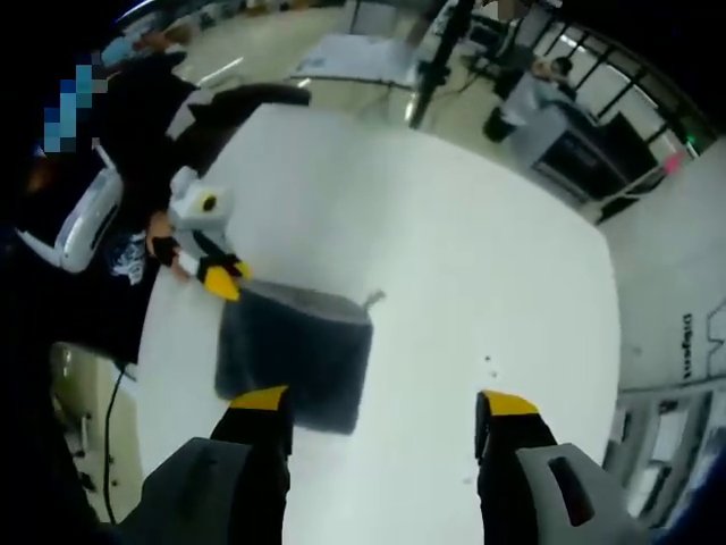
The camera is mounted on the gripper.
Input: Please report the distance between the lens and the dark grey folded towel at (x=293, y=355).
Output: Roughly 24.6 centimeters from the viewpoint.
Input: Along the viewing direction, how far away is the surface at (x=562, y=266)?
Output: 47.7 centimeters.
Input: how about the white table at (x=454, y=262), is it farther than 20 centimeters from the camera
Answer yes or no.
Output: yes
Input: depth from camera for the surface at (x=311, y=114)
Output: Looks like 45.1 centimeters.
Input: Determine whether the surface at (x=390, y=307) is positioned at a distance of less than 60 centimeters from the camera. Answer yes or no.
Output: yes
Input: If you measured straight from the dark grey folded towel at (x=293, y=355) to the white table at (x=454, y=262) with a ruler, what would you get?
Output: It comes to 30.1 centimeters.
